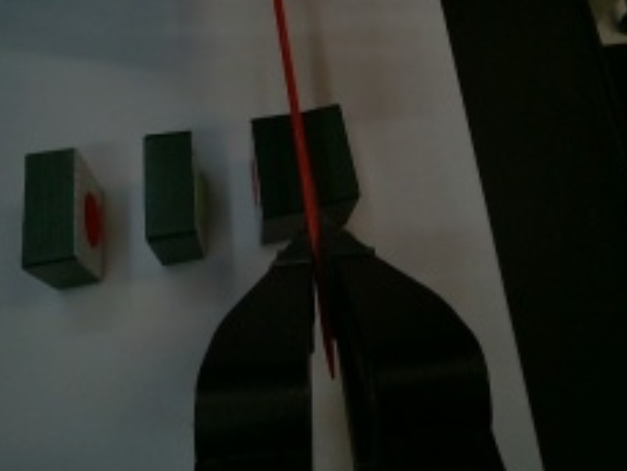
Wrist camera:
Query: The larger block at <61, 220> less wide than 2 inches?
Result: Yes
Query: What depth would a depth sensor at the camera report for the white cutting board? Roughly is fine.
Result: ~9 inches
